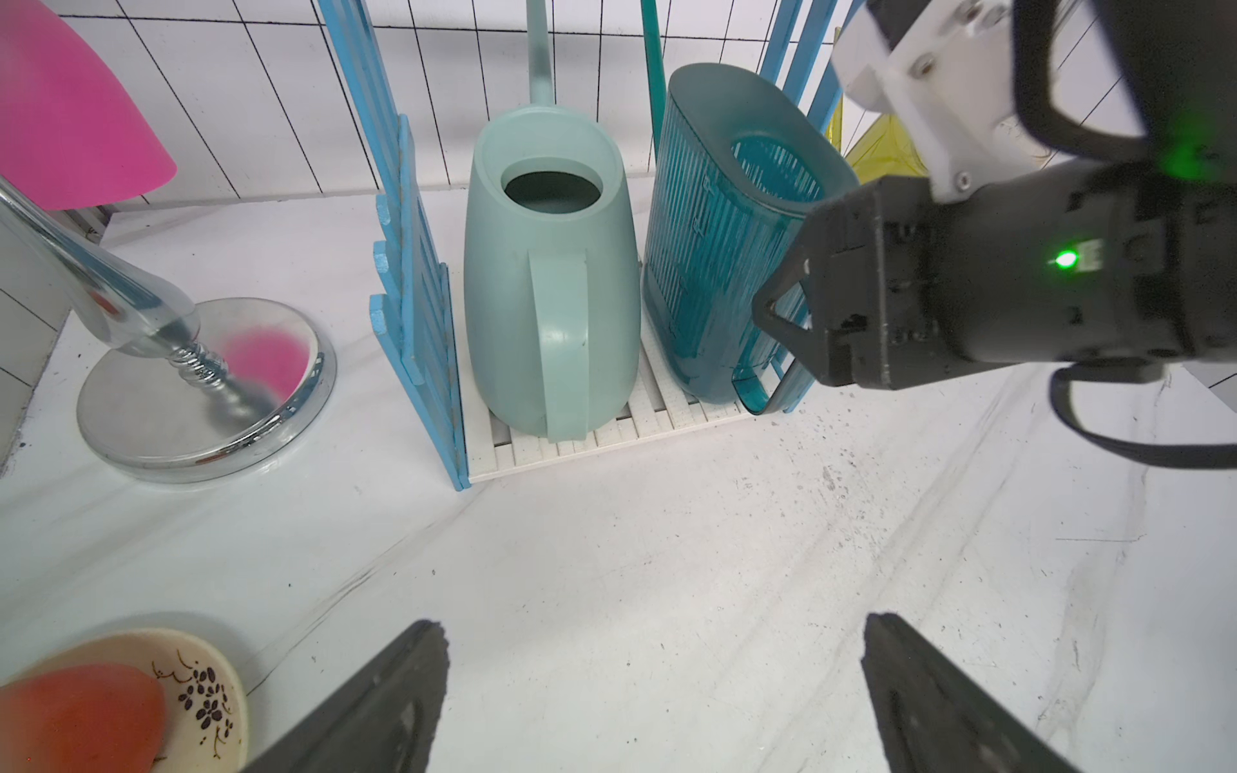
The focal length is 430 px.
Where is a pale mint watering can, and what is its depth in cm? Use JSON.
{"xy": [549, 268], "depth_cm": 21.2}
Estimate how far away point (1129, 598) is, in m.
0.353
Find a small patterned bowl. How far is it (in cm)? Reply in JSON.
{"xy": [208, 675], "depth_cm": 23.3}
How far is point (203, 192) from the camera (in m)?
0.435
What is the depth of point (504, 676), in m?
0.260
